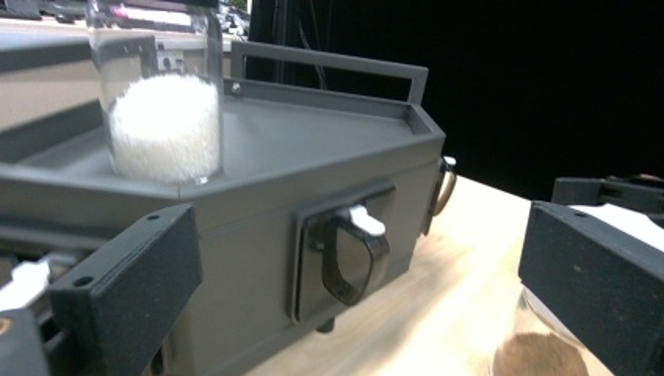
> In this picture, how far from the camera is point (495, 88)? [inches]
Roughly 39.4 in.
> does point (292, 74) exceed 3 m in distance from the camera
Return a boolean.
False
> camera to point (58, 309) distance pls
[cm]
Maybe 5.4 cm.
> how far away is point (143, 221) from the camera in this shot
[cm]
Close to 8.0 cm.
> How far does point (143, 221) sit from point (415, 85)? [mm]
327 mm or so.
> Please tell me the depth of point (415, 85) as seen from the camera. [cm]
Depth: 35.6 cm.
